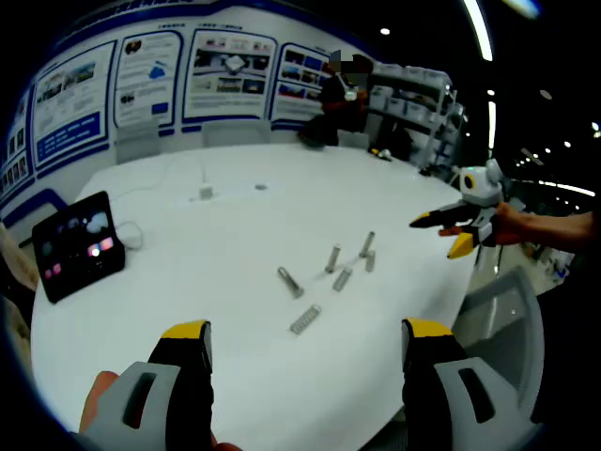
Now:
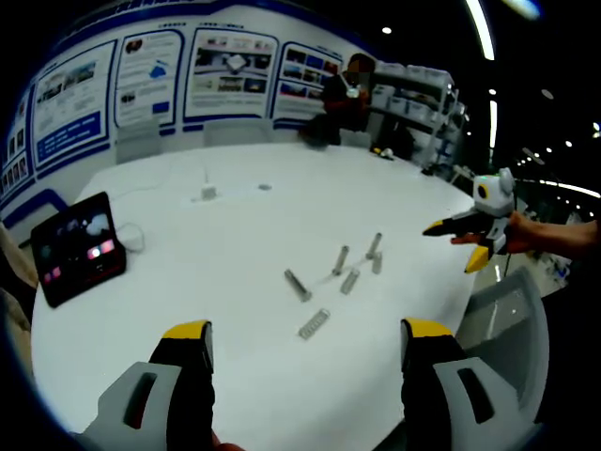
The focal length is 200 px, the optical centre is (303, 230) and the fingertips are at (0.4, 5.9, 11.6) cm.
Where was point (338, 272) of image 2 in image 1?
[331, 269]
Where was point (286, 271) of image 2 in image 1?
[280, 268]
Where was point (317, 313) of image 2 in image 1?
[309, 309]
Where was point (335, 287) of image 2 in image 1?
[328, 285]
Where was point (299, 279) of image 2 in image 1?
[292, 276]
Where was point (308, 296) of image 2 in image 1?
[300, 292]
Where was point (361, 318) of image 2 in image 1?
[352, 315]
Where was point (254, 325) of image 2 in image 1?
[248, 321]
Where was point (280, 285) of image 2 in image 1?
[273, 282]
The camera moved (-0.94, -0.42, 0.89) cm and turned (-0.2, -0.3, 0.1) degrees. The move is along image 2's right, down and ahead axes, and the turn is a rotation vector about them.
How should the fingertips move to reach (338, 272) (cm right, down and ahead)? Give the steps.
In image 1: (331, 269)
Lens distortion: small
Corrected for the turn = (331, 269) rotated by (0.2, 0.3, -0.1) degrees = (332, 268)
Disparity in x = 332 - 338 = -6 px, too small to triangulate
Estimated depth: about 33.0 cm
Right of the camera: about 5.9 cm
Down from the camera: about 7.1 cm
From the fingertips = (right, down, depth) - fingertips = (5.9, 7.1, 33.0) - (0.4, 5.9, 11.6) = (5.5, 1.2, 21.4) cm
Is that point where the fingertips would close? no
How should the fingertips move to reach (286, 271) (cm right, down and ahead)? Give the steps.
In image 1: (280, 268)
Lens distortion: small
Corrected for the turn = (280, 268) rotated by (0.2, 0.3, -0.1) degrees = (281, 267)
Disparity in x = 281 - 286 = -5 px, too small to triangulate
Estimated depth: about 31.0 cm
Right of the camera = (x - centre x) * depth / focal length = (286 - 303) * 31.0 / 200 = -2.6 cm
Down from the camera = (y - centre y) * depth / focal length = (271 - 230) * 31.0 / 200 = 6.4 cm
From the fingertips = (right, down, depth) - fingertips = (-2.6, 6.4, 31.0) - (0.4, 5.9, 11.6) = (-3.0, 0.5, 19.4) cm
Is that point where the fingertips would close? no
